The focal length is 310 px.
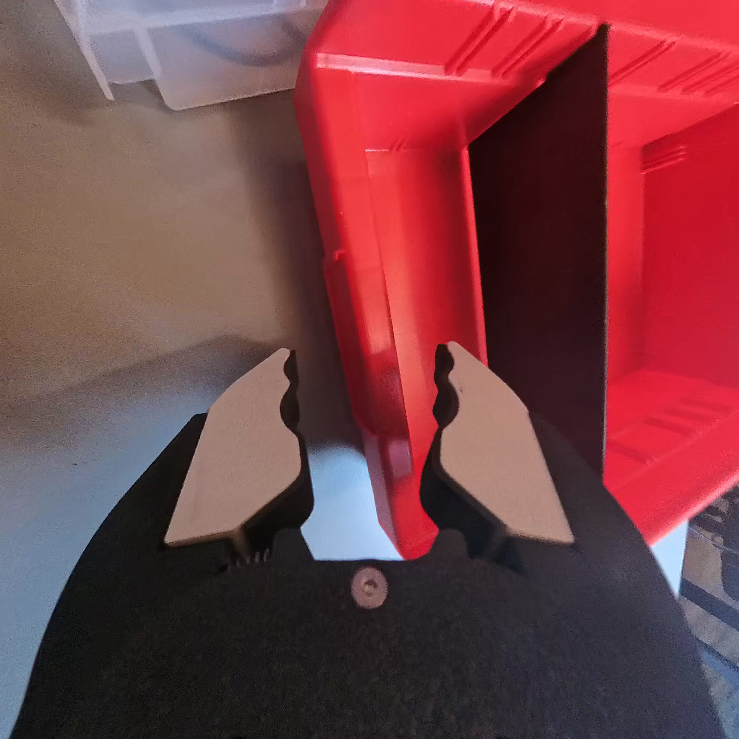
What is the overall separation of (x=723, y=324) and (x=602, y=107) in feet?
0.713

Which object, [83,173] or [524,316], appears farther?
[524,316]

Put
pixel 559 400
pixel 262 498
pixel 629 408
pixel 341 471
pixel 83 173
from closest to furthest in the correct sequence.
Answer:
pixel 262 498, pixel 83 173, pixel 559 400, pixel 341 471, pixel 629 408

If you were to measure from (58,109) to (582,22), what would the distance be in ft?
0.622

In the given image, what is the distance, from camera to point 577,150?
0.415ft

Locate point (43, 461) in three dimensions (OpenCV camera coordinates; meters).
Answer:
(-0.137, 0.039, 0.130)

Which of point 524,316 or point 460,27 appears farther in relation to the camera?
point 524,316

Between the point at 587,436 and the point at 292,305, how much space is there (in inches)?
6.34

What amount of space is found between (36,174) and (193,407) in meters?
0.105

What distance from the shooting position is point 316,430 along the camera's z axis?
0.177 meters

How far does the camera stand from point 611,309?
0.254 meters

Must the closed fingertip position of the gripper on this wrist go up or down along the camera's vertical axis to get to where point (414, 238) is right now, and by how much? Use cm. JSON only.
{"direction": "up", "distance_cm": 6.6}

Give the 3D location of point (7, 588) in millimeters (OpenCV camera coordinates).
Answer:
(-155, 94, 132)

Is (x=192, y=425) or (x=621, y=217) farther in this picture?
(x=621, y=217)

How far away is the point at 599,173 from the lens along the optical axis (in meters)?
0.121

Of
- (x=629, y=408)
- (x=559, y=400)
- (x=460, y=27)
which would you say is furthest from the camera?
(x=629, y=408)

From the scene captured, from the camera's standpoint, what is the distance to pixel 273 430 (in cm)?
8.4

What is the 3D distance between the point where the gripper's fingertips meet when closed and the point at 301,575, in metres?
0.103

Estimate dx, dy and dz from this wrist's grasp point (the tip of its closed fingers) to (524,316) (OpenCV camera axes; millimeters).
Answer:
(85, -21, 25)

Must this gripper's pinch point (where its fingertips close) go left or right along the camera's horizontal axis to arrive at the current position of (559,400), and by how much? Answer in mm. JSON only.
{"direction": "right", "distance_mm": 100}

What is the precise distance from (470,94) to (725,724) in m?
6.365

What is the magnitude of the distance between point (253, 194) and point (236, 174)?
0.010m

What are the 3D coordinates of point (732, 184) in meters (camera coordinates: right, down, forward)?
(0.244, -0.124, 0.209)

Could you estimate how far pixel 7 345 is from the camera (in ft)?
0.394

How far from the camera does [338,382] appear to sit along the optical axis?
17.8 centimetres

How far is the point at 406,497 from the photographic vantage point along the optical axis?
146mm

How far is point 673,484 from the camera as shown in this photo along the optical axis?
0.166 m
